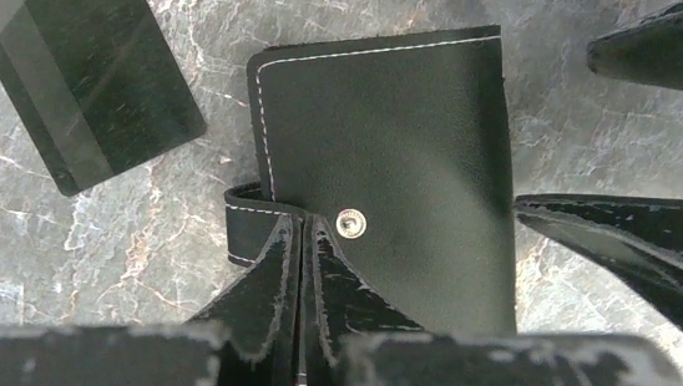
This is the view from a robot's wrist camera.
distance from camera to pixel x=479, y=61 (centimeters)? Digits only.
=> 15.3
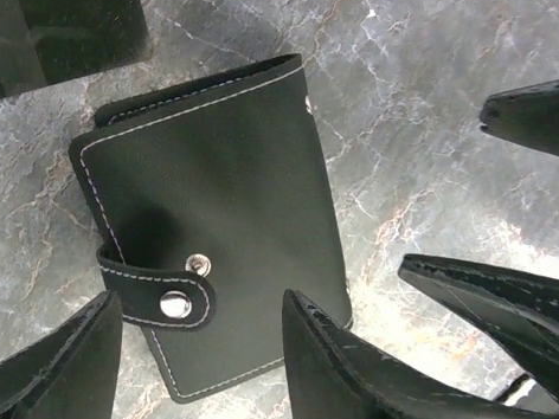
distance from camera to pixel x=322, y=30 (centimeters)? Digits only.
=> 18.3
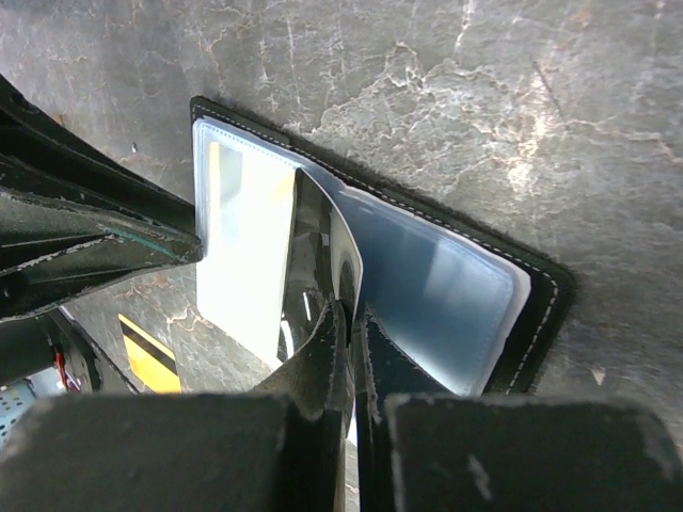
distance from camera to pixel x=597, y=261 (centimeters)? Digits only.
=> 10.2
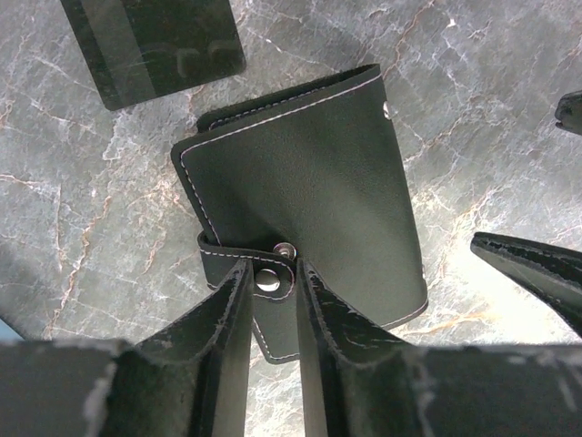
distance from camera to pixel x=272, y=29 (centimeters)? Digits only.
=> 14.0
